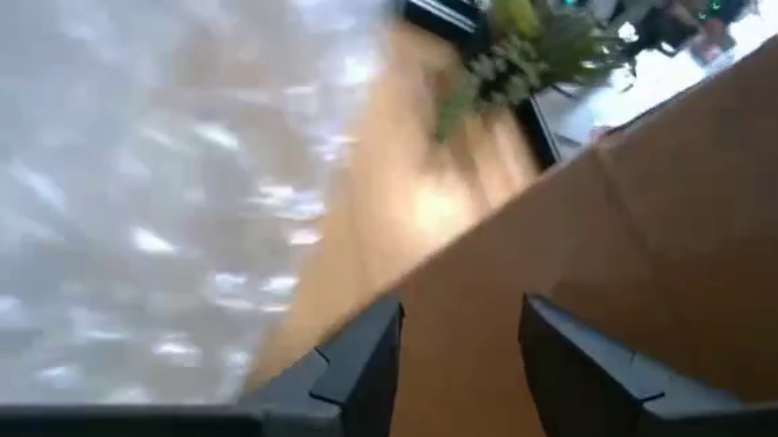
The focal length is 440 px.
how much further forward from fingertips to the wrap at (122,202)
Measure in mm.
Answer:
Approximately 79 millimetres
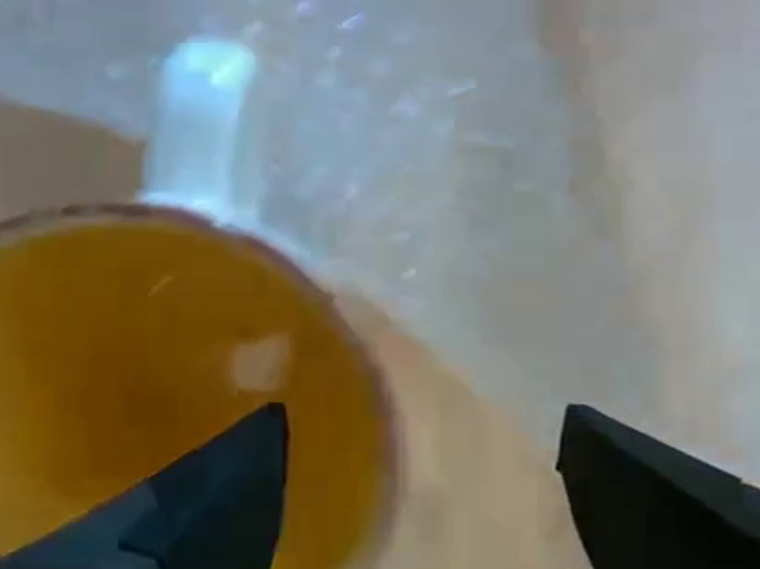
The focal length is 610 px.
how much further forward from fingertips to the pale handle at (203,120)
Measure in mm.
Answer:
Approximately 86 millimetres
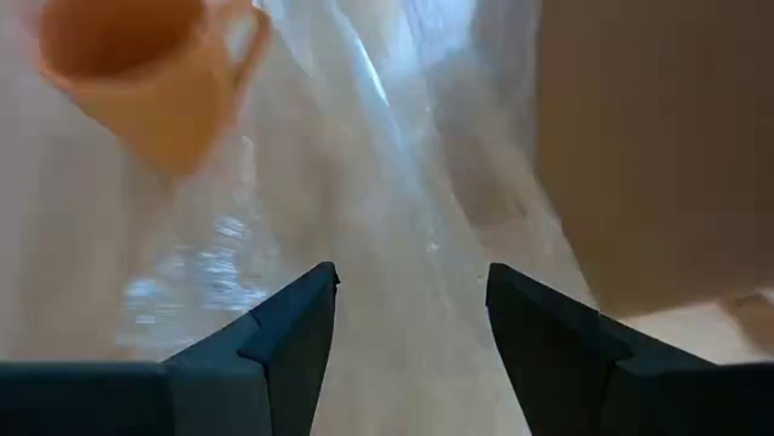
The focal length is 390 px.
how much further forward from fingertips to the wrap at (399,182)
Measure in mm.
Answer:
Approximately 149 millimetres
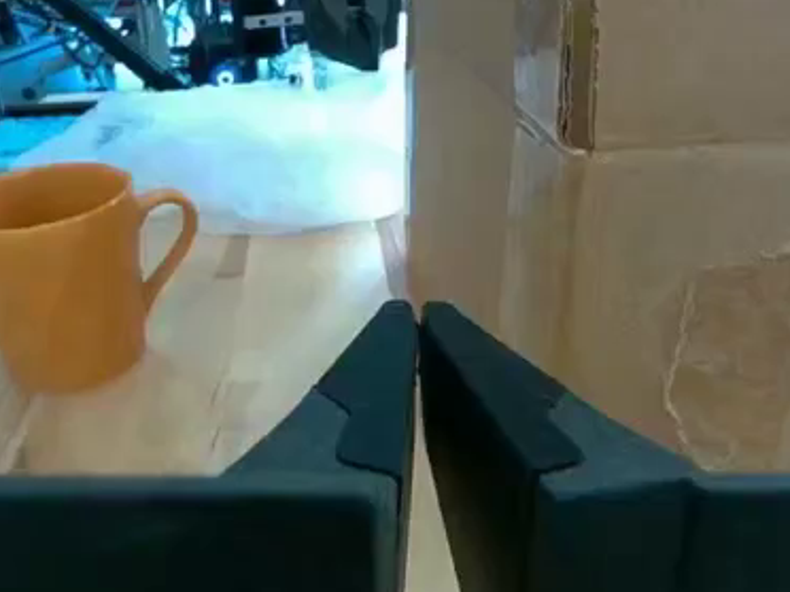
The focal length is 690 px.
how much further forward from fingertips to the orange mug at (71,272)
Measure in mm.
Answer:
Approximately 191 millimetres
